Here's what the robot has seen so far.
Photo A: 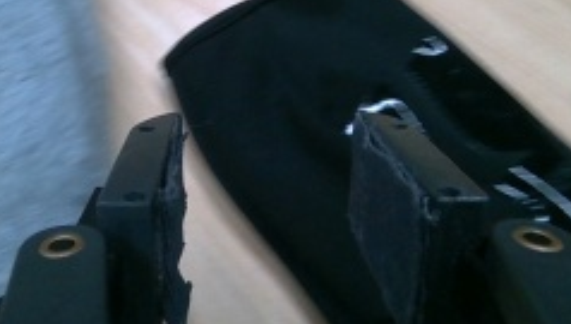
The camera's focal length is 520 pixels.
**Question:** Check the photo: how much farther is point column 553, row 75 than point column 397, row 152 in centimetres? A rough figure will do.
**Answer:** 11 cm

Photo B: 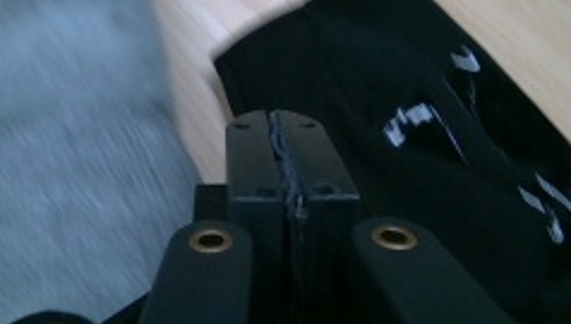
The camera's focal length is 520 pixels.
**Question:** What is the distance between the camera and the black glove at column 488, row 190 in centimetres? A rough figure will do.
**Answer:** 17 cm

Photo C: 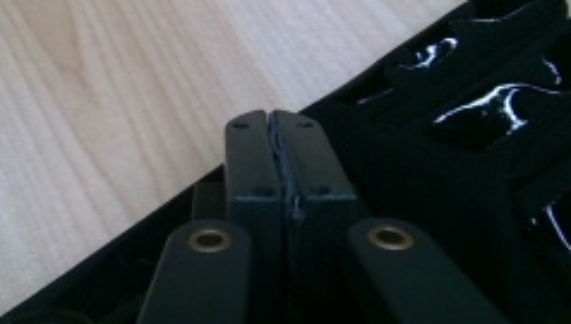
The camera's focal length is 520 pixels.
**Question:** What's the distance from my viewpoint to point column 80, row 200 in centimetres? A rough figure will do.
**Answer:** 11 cm

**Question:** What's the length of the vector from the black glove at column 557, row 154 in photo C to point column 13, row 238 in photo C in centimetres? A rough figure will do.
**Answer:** 11 cm

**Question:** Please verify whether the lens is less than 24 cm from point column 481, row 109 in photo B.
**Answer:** yes

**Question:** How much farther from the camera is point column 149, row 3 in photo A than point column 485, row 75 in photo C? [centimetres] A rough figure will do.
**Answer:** 10 cm

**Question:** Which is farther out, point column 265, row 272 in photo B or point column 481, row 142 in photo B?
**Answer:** point column 481, row 142 in photo B

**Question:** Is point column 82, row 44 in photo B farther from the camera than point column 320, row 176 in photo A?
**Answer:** yes

